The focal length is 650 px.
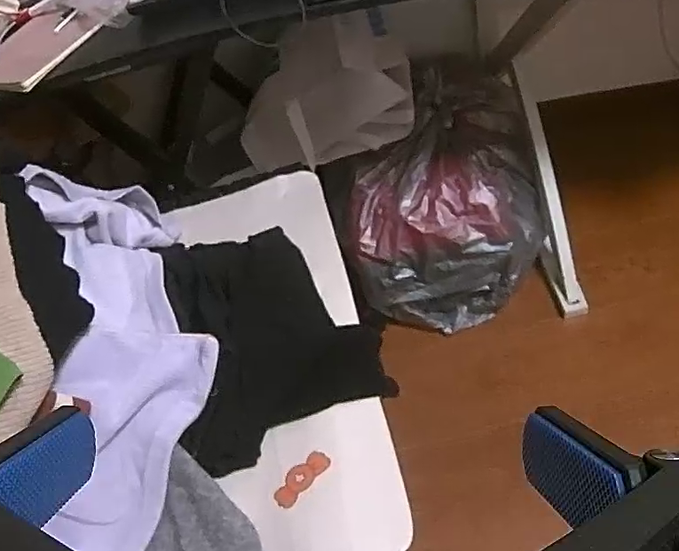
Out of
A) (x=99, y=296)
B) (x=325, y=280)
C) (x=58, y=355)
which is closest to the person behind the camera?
(x=58, y=355)

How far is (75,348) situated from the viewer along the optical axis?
1.849ft

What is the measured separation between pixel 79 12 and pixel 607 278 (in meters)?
1.052

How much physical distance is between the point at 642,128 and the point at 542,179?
51.3cm

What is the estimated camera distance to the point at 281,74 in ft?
3.609

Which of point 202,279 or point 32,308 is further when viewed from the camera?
point 202,279

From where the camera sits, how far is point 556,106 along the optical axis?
1.558 metres

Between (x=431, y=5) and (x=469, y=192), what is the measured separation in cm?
42.0

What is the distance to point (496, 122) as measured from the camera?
3.998 ft

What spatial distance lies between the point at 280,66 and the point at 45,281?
2.264ft

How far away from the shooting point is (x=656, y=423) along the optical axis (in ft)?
3.427

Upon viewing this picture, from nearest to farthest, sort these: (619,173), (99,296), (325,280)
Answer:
(99,296), (325,280), (619,173)

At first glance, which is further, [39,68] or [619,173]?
[619,173]

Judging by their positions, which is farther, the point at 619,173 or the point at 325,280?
the point at 619,173

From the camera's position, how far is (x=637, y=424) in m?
1.050

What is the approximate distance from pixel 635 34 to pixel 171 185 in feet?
3.817

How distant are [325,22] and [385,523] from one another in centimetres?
81.7

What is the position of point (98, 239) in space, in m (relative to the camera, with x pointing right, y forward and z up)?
(-0.262, 0.699, 0.039)

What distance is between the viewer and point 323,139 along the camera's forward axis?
3.673 feet

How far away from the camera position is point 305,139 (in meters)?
1.103

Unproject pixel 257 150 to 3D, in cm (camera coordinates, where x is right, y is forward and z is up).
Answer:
(-13.8, 112.0, 21.2)

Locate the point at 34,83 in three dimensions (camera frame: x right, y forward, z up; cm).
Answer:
(-35.9, 71.0, 22.6)

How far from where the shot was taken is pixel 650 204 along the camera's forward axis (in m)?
1.353
